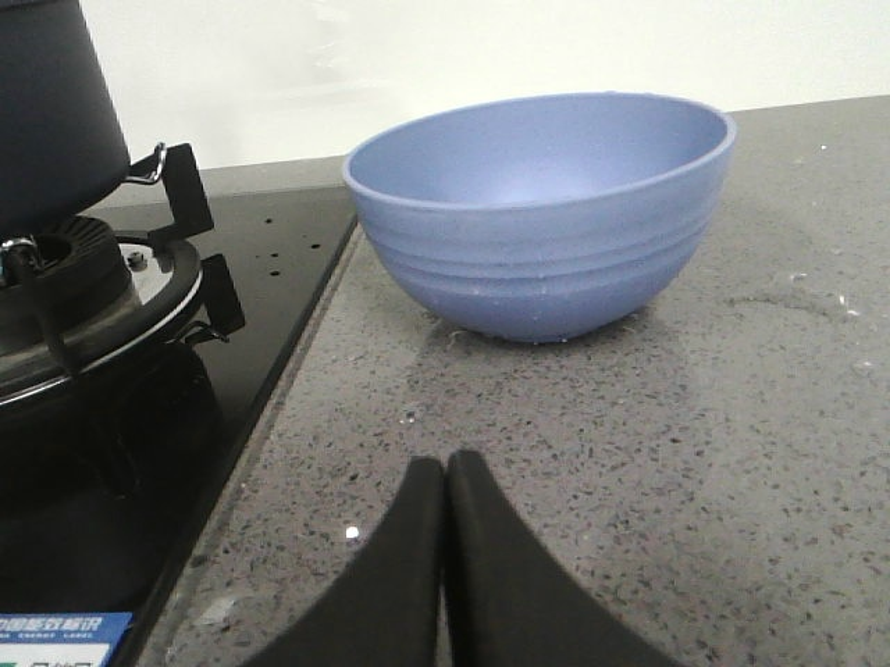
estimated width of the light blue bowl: 12.3 cm.
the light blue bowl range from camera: 20.4 cm.
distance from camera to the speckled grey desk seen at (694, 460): 20.8 cm.
